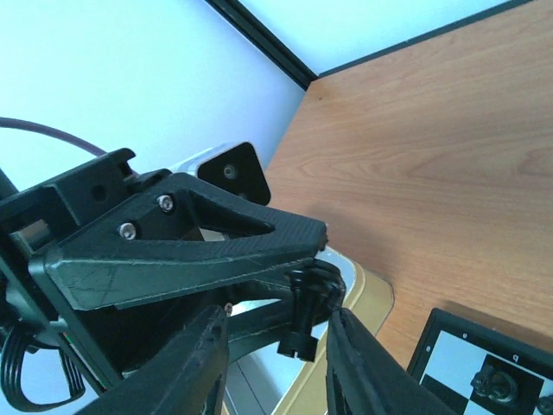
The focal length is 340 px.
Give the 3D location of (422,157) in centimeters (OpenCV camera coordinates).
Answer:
(15.7, -5.2, 36.2)

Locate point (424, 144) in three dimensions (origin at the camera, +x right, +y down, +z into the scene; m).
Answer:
(0.162, -0.067, 0.368)

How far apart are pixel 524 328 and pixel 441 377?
0.06m

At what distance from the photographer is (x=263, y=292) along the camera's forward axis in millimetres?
136

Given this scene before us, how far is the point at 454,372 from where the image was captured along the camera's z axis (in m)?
0.23

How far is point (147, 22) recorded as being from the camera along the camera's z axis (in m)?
0.56

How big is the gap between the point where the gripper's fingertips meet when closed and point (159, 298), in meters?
0.04

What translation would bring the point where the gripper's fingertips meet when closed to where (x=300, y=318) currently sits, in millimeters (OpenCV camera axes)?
(5, -1, 1)

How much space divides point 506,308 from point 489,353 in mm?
39

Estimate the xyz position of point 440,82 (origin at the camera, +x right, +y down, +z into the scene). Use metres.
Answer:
(0.194, -0.146, 0.397)

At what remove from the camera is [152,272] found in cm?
9.7

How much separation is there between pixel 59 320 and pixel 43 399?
57.6 cm

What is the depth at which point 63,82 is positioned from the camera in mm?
509

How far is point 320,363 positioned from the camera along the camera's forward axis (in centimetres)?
27.8

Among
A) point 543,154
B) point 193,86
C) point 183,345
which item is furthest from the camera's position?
point 193,86

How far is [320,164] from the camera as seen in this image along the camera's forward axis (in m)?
0.50

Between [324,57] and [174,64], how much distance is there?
282 mm

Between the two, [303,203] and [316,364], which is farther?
[303,203]

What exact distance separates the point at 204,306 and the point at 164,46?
1.869 ft

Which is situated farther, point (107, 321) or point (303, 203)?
point (303, 203)

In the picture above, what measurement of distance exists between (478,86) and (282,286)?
345mm

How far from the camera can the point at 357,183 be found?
1.377 feet

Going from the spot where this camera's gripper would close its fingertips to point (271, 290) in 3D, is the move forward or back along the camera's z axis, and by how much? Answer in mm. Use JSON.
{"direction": "forward", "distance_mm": 35}

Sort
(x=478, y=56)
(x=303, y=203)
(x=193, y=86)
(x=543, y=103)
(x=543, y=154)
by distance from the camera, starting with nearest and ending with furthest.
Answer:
(x=543, y=154) → (x=543, y=103) → (x=478, y=56) → (x=303, y=203) → (x=193, y=86)

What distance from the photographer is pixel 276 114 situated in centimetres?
70.6

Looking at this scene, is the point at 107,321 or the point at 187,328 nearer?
the point at 187,328

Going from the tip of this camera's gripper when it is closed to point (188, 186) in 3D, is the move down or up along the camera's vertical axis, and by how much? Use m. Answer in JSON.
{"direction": "up", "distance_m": 0.040}
